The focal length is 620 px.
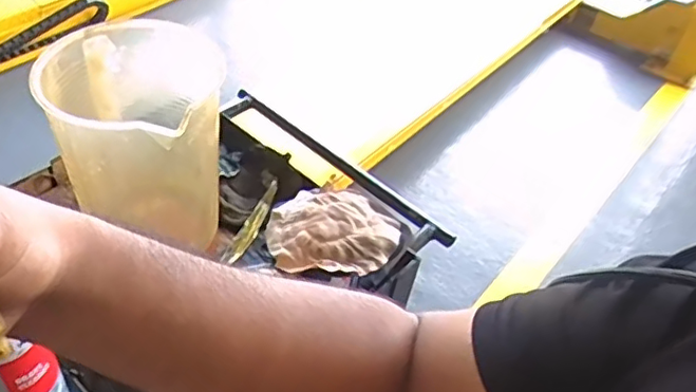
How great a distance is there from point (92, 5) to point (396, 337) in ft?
8.60

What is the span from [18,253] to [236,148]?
741 millimetres

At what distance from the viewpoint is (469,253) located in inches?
80.54

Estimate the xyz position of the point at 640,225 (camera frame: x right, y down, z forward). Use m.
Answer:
(1.124, 0.114, 2.522)

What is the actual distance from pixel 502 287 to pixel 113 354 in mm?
2062

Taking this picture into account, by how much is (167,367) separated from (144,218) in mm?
562

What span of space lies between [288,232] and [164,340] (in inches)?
18.71

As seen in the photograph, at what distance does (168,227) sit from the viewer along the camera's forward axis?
815 mm

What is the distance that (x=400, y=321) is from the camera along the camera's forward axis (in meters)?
0.37

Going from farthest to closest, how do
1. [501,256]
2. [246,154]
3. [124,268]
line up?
1. [501,256]
2. [246,154]
3. [124,268]

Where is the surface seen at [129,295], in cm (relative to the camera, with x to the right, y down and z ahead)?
(-9.3, 4.2, 25.9)

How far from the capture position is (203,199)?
2.541 feet

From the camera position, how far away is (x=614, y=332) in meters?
0.28

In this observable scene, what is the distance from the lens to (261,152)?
92.2 cm

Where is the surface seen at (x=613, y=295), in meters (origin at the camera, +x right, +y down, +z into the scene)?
(0.121, 0.045, 0.298)

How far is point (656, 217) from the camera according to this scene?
2594mm

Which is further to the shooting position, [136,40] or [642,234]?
[642,234]

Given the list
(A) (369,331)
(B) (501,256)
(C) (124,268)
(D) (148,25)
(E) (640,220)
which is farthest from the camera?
(E) (640,220)

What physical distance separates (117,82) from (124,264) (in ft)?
1.86

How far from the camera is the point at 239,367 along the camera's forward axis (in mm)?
295

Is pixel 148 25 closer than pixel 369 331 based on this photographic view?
No

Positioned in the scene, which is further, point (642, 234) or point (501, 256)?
point (642, 234)

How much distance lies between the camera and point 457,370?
324 millimetres
